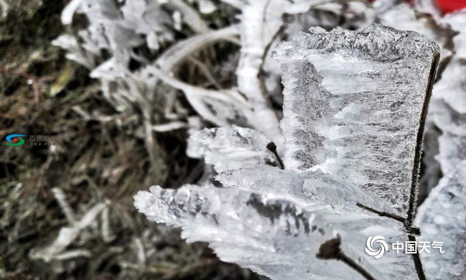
Q: what is distance of the ice shard seen at <358, 106> to the camera
A: 226 millimetres
Q: Determine whether the brown branch seen at <381, 213> is positioned at a distance of less than 100 millimetres from the camera. Answer yes or no.
A: No
Q: What's the additional depth of the point at <217, 150> compared with the point at <334, 156>?
A: 36 millimetres
